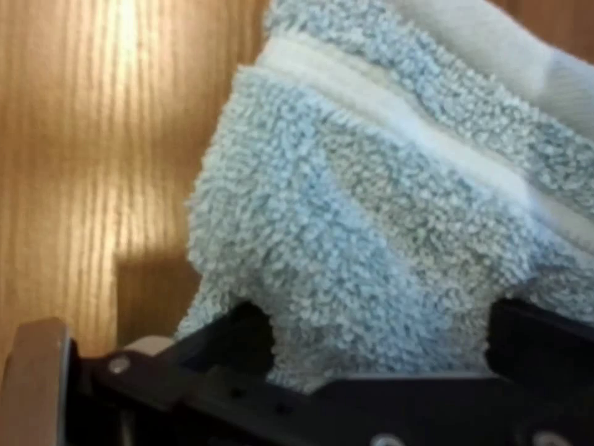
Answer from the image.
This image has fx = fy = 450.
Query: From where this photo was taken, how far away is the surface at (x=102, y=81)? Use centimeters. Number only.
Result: 12.4
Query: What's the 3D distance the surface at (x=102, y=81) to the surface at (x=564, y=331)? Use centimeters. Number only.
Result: 13.5
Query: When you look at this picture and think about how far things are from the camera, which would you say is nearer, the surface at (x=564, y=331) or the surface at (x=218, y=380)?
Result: surface at (x=218, y=380)
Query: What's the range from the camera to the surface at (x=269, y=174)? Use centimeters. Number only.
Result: 12.4
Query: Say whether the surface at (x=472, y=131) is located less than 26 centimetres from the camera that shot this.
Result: Yes.
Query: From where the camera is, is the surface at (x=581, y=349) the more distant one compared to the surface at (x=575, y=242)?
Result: No.
